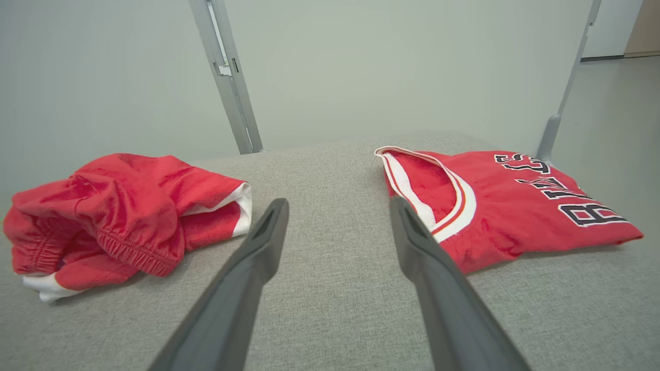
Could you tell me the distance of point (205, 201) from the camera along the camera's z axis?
246 millimetres

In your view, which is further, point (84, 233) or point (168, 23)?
point (168, 23)

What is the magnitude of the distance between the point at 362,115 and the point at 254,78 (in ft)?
1.076

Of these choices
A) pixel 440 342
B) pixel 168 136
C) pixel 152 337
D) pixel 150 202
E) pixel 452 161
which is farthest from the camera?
pixel 168 136

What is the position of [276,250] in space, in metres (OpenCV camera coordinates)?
(-0.018, 0.023, 0.087)

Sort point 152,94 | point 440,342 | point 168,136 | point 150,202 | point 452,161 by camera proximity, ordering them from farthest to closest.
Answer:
point 168,136
point 152,94
point 452,161
point 150,202
point 440,342

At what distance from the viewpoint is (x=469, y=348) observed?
0.183 feet

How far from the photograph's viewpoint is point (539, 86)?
30.47 inches

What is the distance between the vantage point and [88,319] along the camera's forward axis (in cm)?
20.6

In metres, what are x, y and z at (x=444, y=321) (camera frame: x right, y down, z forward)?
(0.029, 0.034, 0.062)

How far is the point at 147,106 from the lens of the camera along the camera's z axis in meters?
0.702

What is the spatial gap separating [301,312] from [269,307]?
0.026m

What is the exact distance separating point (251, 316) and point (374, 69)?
75.0 centimetres

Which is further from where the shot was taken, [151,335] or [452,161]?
[452,161]

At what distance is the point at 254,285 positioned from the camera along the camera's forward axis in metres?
0.072

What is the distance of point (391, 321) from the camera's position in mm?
186

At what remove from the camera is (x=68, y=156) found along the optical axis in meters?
0.753

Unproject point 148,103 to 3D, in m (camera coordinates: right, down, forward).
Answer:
(-0.503, -0.226, 0.697)

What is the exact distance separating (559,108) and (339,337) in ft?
3.458

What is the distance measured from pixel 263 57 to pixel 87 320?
652mm

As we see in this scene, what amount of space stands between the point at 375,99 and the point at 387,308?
668 mm

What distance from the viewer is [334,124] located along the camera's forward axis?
30.95 inches
